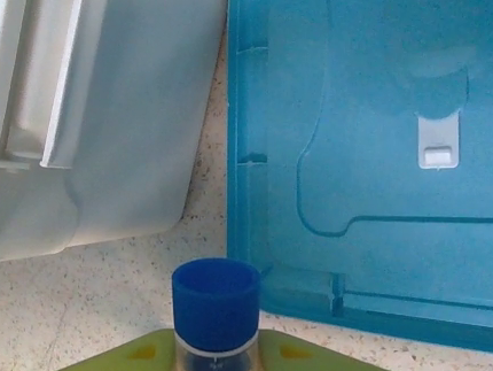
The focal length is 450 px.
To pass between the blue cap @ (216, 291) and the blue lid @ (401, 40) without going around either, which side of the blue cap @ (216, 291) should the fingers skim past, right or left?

right

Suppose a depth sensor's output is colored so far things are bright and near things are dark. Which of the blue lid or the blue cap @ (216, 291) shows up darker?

the blue cap

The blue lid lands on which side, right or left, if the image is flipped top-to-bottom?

right

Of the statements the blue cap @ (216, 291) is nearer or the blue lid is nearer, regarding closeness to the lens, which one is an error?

the blue lid is nearer

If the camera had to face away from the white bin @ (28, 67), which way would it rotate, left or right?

right

